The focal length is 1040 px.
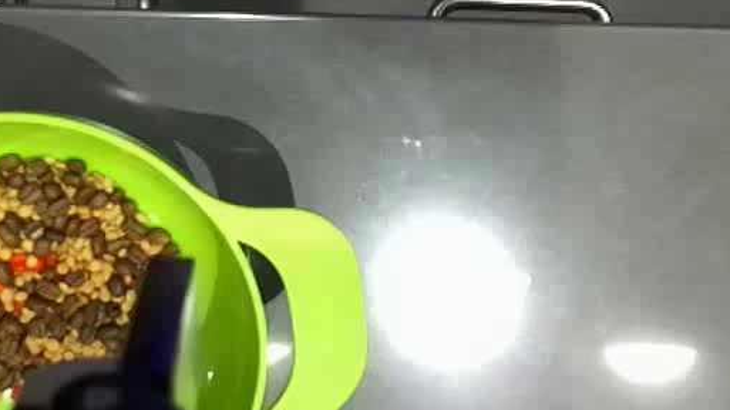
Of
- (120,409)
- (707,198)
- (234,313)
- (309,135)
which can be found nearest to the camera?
(120,409)

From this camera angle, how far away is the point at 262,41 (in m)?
0.457

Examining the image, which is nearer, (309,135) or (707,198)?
(309,135)

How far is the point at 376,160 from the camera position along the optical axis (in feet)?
1.554

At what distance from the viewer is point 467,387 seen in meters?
0.498

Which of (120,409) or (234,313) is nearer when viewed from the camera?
(120,409)

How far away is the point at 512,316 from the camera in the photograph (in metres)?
0.495

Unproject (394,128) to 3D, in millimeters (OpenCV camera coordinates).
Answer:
(13, -34, 472)

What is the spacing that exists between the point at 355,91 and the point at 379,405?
14.8cm

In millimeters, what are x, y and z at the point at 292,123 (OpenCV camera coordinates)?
(-33, -37, 465)

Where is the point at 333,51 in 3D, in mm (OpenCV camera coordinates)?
(-14, -68, 462)

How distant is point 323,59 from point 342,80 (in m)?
0.013

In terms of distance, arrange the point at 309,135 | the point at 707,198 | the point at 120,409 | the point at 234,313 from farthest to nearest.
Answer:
the point at 707,198, the point at 309,135, the point at 234,313, the point at 120,409

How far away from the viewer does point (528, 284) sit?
0.494 m

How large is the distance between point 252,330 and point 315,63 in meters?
0.131

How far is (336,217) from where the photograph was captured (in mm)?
476

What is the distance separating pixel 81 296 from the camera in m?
0.451

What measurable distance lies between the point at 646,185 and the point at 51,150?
269 millimetres

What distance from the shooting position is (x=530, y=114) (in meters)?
0.480

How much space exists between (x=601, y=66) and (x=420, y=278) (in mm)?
126

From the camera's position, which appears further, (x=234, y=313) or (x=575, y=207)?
(x=575, y=207)

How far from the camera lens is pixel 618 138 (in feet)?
1.599

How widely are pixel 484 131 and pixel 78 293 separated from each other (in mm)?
195
